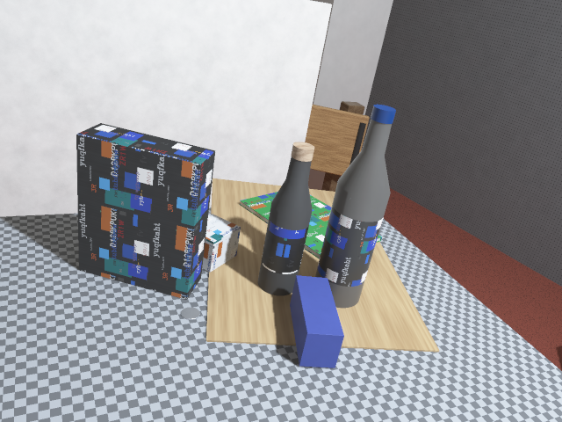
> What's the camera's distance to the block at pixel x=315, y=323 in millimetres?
Around 613 mm.
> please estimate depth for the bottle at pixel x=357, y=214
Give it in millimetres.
Around 669 mm.
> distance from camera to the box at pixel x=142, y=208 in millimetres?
Around 654 mm.
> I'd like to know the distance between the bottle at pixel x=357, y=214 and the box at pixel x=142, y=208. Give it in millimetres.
Around 290 mm.
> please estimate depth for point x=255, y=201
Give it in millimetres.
Around 997 mm.
